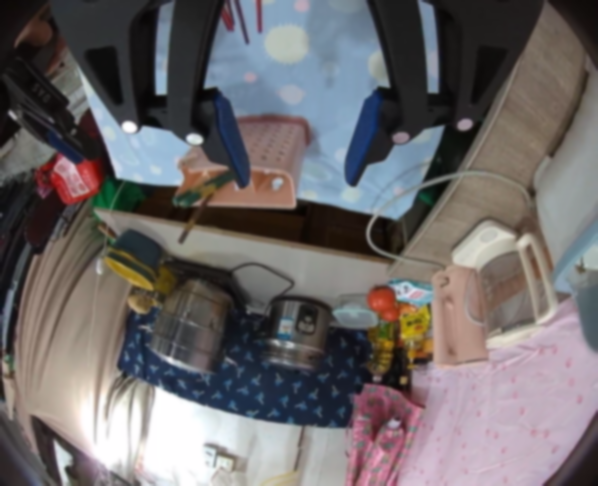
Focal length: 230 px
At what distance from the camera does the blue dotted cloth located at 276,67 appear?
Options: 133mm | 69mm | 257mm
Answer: 257mm
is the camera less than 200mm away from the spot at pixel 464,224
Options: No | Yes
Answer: No
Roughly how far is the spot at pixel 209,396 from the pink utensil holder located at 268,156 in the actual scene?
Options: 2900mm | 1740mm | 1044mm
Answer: 1044mm
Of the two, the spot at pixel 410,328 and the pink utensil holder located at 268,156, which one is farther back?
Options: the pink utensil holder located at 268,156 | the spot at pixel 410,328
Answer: the spot at pixel 410,328
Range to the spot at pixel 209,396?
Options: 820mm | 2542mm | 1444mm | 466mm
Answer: 820mm
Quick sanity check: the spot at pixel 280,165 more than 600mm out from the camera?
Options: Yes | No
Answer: No
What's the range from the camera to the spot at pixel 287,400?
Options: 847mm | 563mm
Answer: 847mm
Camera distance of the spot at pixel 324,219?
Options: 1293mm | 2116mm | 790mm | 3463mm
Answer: 790mm
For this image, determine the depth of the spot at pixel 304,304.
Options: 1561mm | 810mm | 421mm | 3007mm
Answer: 810mm
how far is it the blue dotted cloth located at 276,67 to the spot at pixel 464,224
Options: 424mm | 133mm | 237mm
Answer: 424mm
